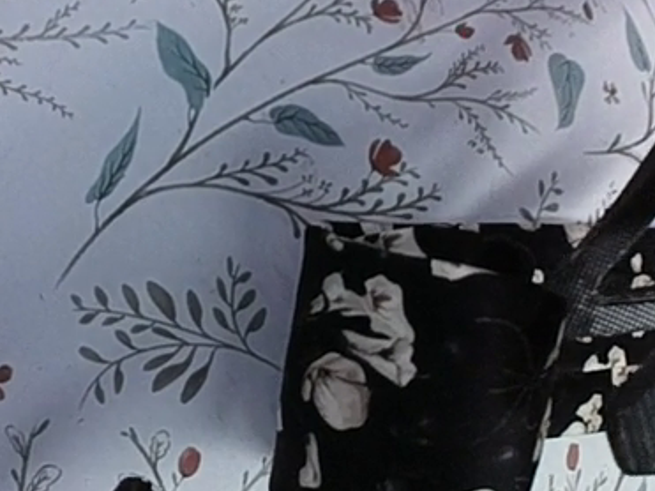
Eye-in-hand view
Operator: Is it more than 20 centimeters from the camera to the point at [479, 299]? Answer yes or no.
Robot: No
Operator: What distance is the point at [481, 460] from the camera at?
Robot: 10.5 centimeters
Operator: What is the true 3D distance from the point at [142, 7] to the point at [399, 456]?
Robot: 13.9 centimeters
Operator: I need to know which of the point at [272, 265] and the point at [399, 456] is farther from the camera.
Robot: The point at [272, 265]
